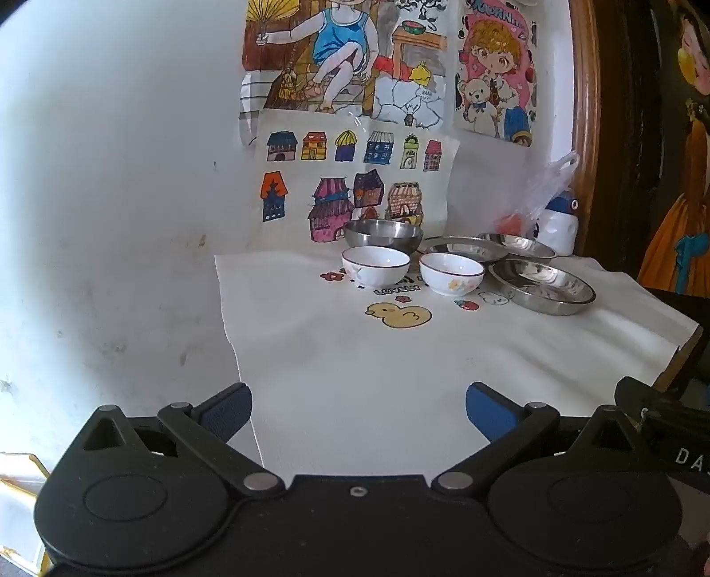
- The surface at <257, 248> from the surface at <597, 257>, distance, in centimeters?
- About 83.0 cm, straight-line.
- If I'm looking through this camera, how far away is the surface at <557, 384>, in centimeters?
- Approximately 25.3 cm.
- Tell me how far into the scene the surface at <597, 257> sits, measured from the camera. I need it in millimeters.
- The surface at <597, 257> sits about 716 mm away.
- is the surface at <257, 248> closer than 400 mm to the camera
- no
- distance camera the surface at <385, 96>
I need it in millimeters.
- Close to 494 mm.
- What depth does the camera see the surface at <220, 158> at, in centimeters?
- Roughly 43.9 cm from the viewpoint.
